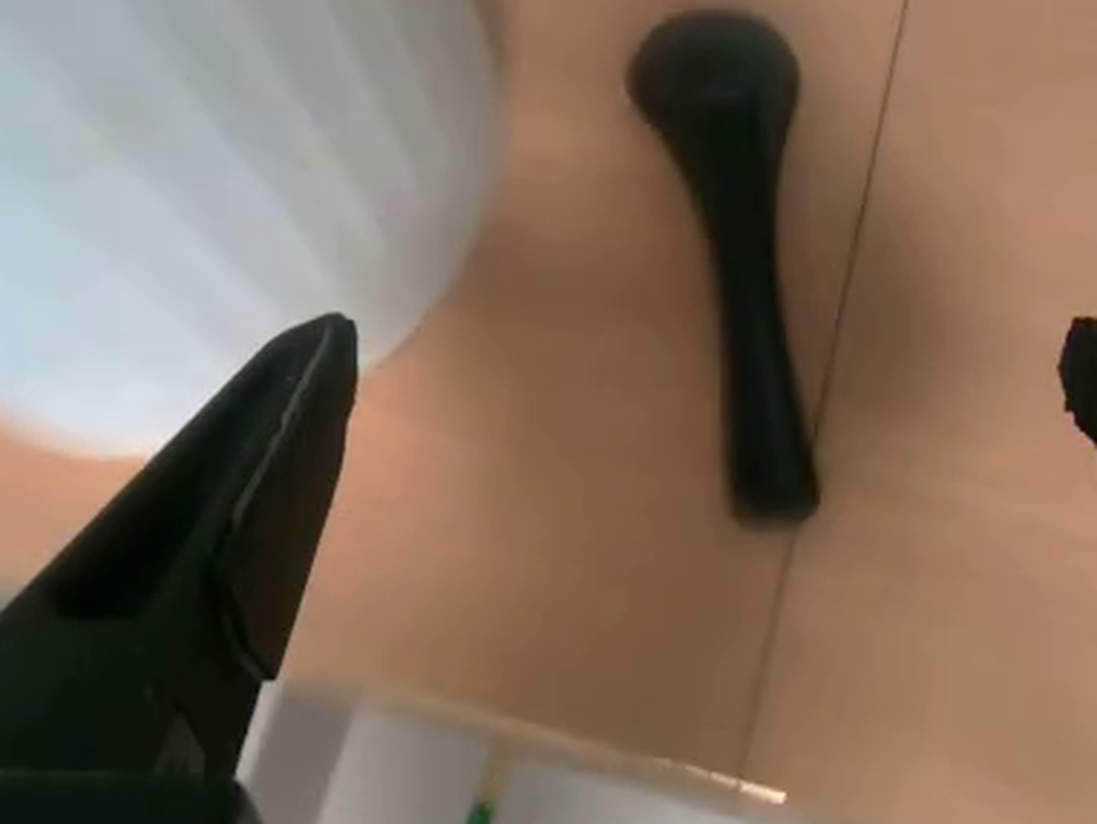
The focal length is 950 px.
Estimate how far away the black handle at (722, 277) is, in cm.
24.7
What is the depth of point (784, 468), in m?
0.214
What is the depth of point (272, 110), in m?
0.170
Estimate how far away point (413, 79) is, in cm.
19.8
